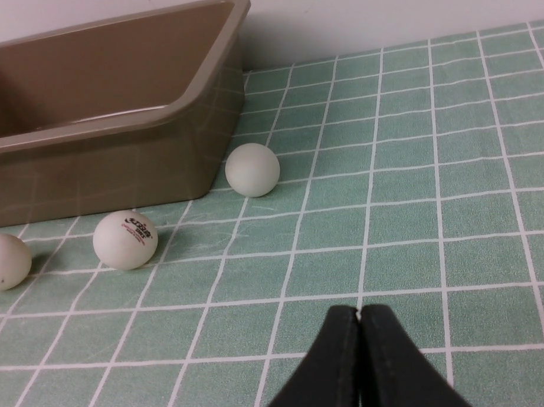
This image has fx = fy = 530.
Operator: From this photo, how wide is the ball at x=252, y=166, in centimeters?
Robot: 3.9 centimeters, roughly.
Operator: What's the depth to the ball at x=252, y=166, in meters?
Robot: I'd estimate 0.380 meters.
